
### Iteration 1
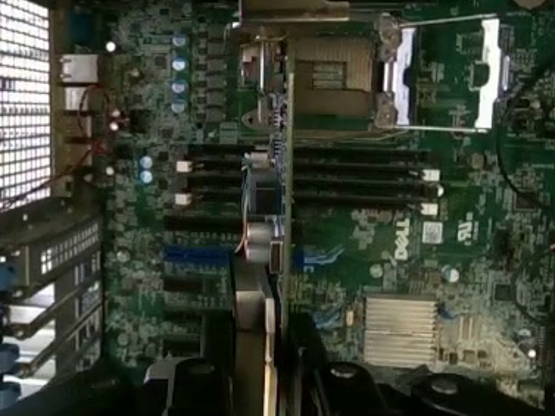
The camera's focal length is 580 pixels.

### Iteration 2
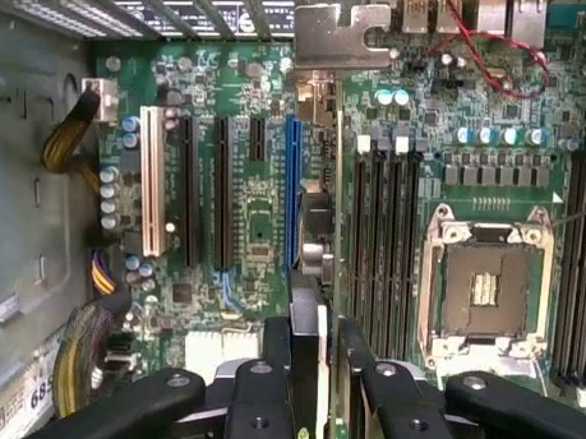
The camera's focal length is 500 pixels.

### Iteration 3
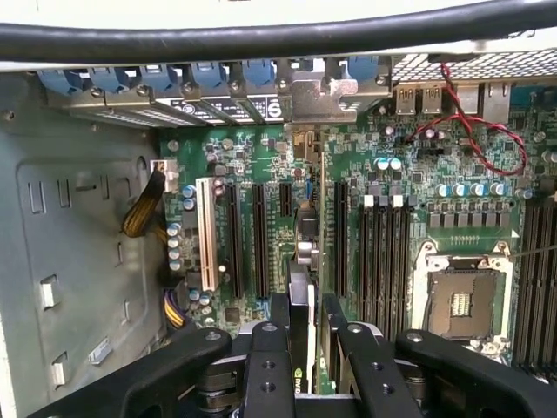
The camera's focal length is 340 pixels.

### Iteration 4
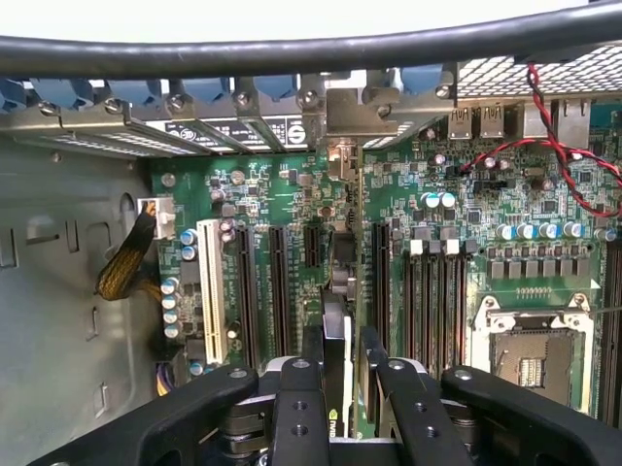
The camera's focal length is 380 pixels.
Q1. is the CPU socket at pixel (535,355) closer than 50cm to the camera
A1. yep

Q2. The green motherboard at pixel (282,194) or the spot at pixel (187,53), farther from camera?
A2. green motherboard at pixel (282,194)

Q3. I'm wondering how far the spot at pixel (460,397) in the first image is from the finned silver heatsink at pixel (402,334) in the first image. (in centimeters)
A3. 27.3

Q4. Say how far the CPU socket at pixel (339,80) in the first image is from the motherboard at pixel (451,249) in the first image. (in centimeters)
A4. 12.4

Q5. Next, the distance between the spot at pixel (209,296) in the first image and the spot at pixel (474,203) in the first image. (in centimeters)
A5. 17.5

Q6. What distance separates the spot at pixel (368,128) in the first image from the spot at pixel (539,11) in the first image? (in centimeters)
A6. 11.6

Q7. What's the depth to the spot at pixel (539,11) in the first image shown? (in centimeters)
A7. 34.3

